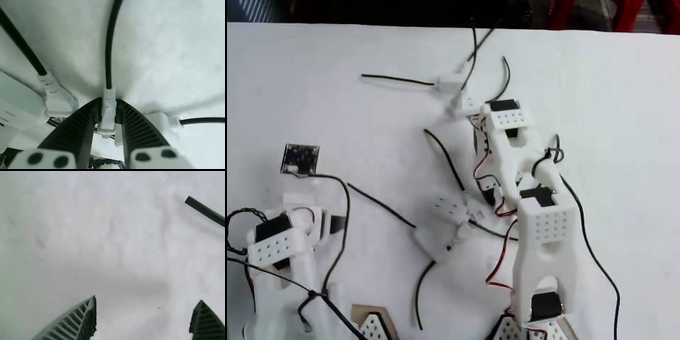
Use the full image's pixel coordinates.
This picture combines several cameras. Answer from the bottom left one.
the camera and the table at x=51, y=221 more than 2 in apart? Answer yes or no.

yes

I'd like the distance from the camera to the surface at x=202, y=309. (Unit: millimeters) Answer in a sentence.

The camera is separated from the surface at x=202, y=309 by 107 mm.

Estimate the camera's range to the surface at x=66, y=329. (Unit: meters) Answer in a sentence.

The z-distance from the camera to the surface at x=66, y=329 is 0.096 m.

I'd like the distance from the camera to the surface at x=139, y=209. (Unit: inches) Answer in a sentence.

The surface at x=139, y=209 is at a depth of 5.1 in.

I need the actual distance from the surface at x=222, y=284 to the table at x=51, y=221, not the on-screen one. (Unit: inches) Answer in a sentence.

The segment joining the surface at x=222, y=284 and the table at x=51, y=221 has a length of 4.3 in.

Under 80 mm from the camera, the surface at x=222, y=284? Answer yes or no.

no

